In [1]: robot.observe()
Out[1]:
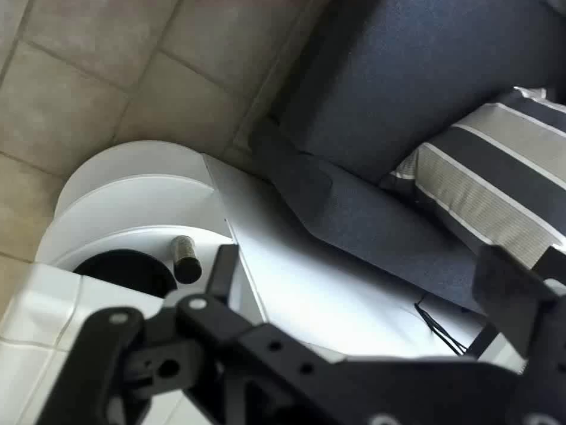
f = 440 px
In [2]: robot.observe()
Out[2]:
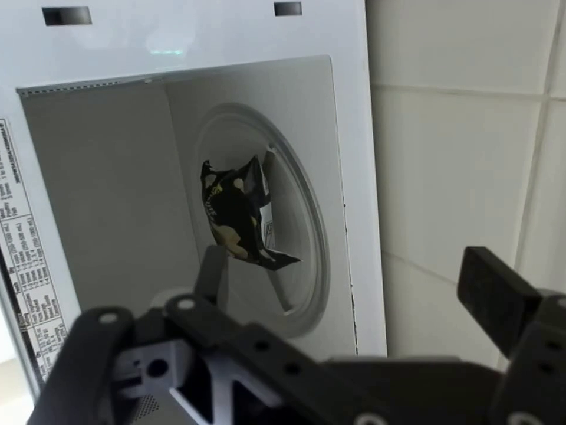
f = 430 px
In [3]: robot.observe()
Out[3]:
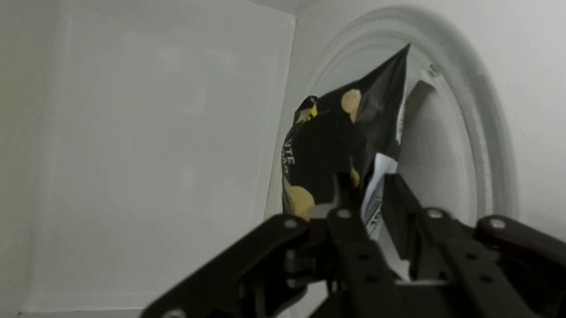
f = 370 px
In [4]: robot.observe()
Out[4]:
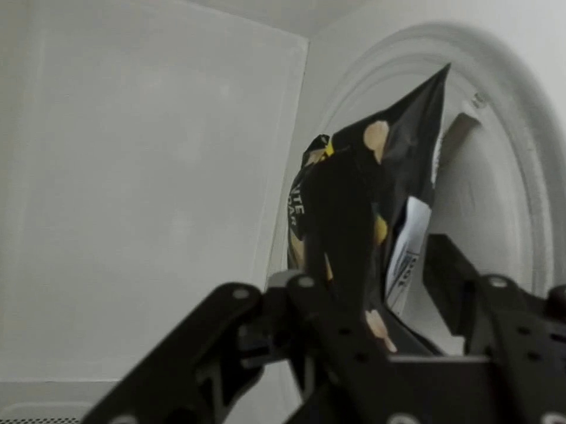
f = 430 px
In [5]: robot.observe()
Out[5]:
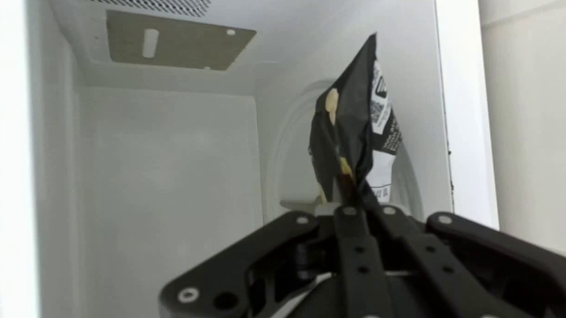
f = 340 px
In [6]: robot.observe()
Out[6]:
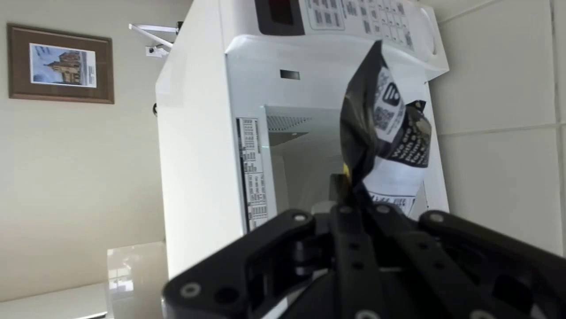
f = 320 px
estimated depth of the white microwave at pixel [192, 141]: 403 mm.
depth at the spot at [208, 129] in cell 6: 345 mm.
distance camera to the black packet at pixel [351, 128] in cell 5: 141 mm.
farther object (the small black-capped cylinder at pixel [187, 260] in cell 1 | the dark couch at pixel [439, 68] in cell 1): The dark couch.
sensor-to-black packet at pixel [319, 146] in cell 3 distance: 203 mm.
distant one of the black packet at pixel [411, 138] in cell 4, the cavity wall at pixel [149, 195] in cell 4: The cavity wall.
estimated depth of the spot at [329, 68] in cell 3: 329 mm.
